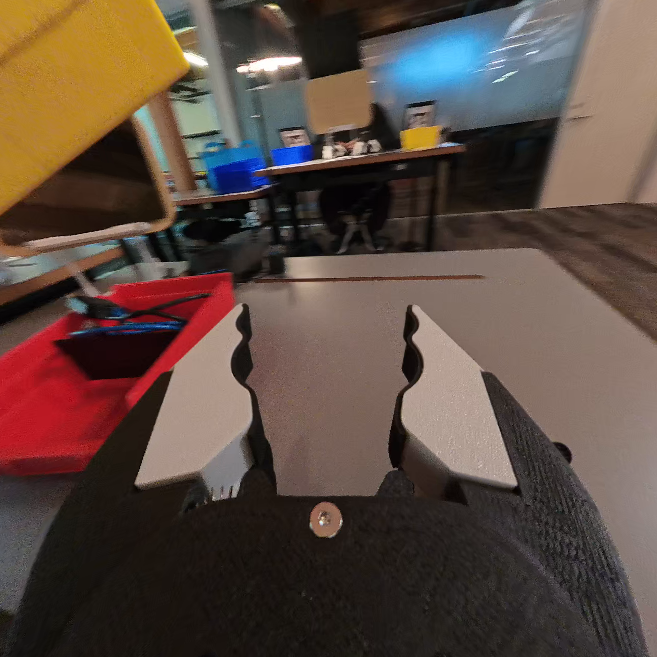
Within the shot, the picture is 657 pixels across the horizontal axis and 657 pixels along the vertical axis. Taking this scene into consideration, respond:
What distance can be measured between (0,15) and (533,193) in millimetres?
4463

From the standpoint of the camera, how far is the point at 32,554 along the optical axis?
9.22 inches

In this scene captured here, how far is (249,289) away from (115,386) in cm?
33.2

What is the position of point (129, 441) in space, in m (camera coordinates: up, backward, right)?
(-0.028, -0.068, -0.049)

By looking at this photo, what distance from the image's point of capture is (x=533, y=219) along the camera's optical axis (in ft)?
10.22

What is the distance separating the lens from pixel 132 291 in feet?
1.56

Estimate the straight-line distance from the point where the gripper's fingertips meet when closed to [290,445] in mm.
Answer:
201

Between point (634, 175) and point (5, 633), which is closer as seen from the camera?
point (5, 633)

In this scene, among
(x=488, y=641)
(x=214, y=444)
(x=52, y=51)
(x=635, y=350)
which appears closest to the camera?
(x=488, y=641)

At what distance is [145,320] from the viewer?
1.445ft

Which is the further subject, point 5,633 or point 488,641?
point 5,633

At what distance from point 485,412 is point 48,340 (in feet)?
1.65

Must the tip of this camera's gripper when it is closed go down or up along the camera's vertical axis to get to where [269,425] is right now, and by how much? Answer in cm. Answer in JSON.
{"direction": "down", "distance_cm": 12.5}

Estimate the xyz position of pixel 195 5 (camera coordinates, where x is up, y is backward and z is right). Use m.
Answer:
(3.461, -2.955, -1.425)

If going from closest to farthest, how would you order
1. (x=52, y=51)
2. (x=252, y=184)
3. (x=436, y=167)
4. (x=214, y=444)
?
(x=214, y=444), (x=52, y=51), (x=436, y=167), (x=252, y=184)

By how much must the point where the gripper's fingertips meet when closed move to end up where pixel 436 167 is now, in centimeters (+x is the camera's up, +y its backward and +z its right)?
(90.7, -142.2, 61.5)

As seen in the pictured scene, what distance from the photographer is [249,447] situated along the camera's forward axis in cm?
7.1

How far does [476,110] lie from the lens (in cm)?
305.8

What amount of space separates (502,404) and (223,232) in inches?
117.04

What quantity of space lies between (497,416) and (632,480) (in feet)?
0.92

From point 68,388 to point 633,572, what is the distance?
603 mm

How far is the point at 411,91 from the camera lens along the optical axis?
3088 millimetres

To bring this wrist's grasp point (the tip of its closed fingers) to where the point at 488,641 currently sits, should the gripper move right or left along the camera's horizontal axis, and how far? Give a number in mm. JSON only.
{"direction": "right", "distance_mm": 22}

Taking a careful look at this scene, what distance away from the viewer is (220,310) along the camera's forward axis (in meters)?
0.41

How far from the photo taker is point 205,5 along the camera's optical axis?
293.4cm

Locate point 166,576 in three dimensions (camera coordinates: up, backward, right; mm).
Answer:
(-39, -43, -25)

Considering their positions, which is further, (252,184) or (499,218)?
(499,218)
